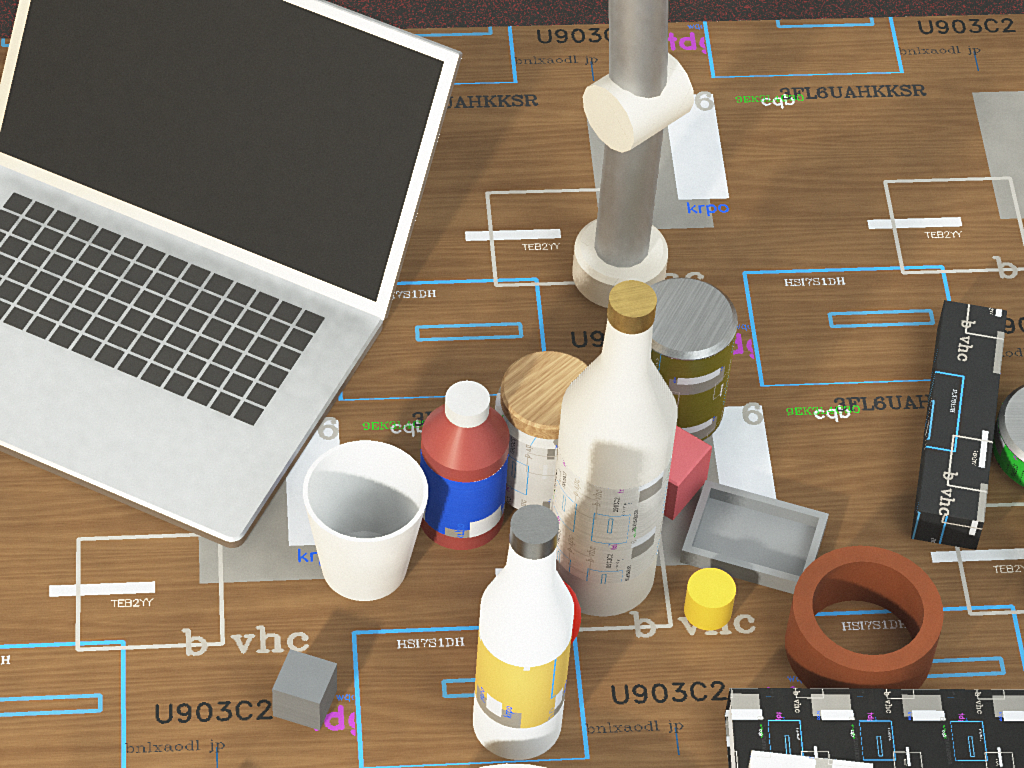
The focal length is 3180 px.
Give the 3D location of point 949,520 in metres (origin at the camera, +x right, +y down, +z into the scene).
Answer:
(0.306, 0.095, 2.228)

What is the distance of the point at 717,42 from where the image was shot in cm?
254.2

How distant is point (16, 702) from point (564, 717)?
368 mm

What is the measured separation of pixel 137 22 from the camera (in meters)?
2.343

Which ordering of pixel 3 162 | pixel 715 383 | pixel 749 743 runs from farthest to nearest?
1. pixel 3 162
2. pixel 715 383
3. pixel 749 743

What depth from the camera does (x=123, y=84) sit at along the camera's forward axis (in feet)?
7.742

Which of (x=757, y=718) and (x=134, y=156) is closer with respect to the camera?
(x=757, y=718)

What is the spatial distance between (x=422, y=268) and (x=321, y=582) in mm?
293

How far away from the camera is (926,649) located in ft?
7.020

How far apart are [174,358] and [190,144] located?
0.544 feet

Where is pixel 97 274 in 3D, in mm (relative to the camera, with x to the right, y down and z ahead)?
(-306, -81, 2350)

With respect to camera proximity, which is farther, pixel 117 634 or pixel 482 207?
pixel 482 207

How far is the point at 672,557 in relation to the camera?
223.5 cm

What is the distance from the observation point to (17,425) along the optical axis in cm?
226.4

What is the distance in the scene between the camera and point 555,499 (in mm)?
2141

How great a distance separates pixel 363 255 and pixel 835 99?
1.398 ft

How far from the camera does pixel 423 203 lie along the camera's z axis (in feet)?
7.954
